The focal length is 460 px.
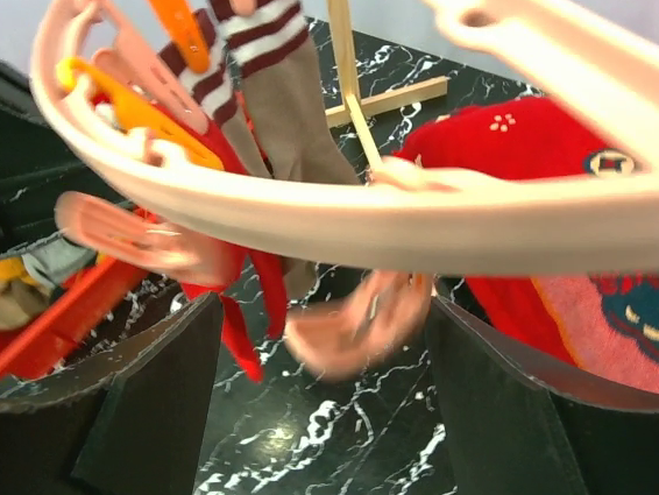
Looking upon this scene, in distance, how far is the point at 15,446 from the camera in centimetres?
5.3

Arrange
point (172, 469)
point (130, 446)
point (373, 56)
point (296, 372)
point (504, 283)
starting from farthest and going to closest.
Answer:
point (373, 56), point (296, 372), point (504, 283), point (172, 469), point (130, 446)

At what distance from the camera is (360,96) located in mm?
674

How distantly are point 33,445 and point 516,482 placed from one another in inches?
2.84

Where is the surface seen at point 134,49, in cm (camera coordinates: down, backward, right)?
(-7.9, -18.0, -7.8)

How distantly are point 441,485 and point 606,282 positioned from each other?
219 mm

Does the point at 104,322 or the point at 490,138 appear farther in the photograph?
the point at 104,322

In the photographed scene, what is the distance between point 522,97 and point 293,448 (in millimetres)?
531

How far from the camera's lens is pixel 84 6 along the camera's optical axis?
168mm

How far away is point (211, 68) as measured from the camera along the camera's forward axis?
265 mm

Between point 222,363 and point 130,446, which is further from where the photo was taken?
point 222,363

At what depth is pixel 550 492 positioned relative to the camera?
0.066 metres

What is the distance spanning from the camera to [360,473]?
413 millimetres

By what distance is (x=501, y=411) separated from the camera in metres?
0.081

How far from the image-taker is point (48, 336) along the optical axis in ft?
1.558

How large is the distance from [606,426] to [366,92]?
0.673 meters

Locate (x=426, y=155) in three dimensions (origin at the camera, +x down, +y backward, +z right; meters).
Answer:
(-0.098, -0.485, 0.103)

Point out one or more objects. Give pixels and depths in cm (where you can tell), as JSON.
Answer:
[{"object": "blurred pink clip", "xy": [354, 323]}, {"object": "striped taupe sock", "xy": [284, 101], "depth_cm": 31.5}]
